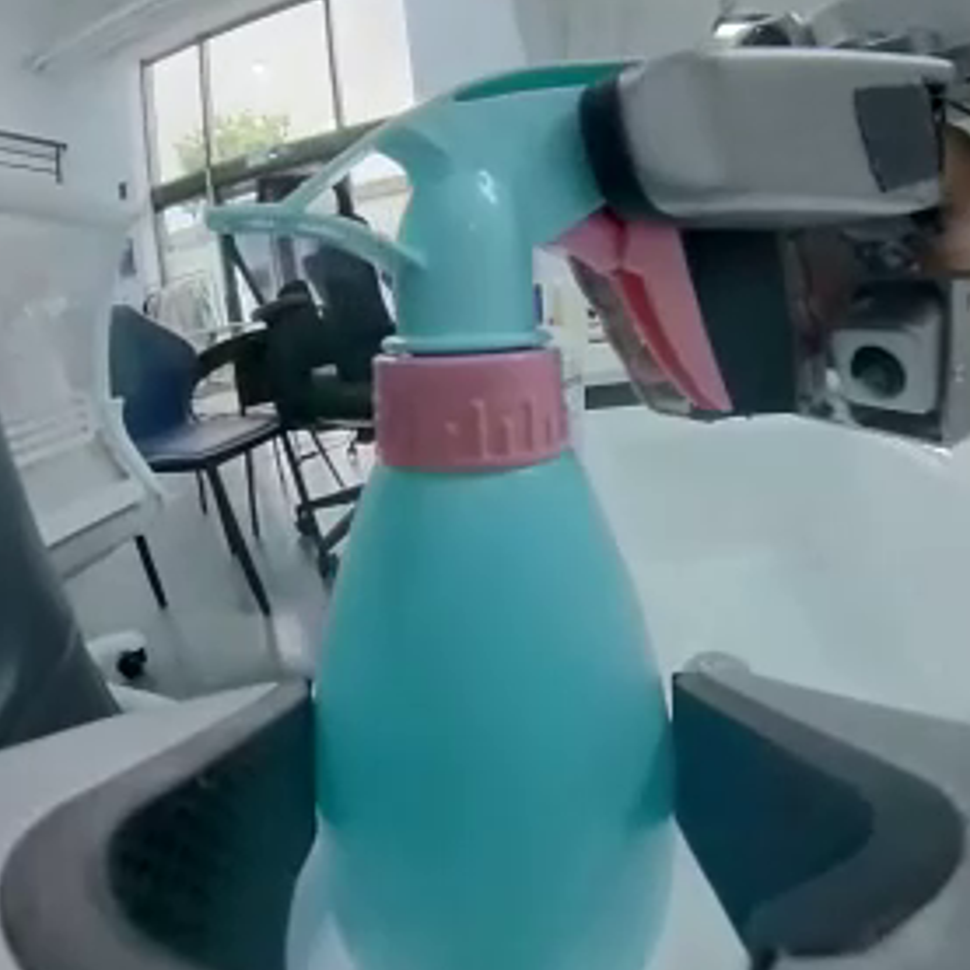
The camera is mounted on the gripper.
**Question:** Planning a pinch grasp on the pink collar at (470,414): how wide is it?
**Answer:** Maybe 2.0 cm.

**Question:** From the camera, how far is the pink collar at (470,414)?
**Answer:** Approximately 9.1 cm.

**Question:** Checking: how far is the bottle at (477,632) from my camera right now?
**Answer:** The bottle at (477,632) sits about 8.6 cm away.

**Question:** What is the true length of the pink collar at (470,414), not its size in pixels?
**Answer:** I'd put the pink collar at (470,414) at 3.5 cm.

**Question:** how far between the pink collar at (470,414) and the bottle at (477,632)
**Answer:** Somewhere around 3.7 cm.

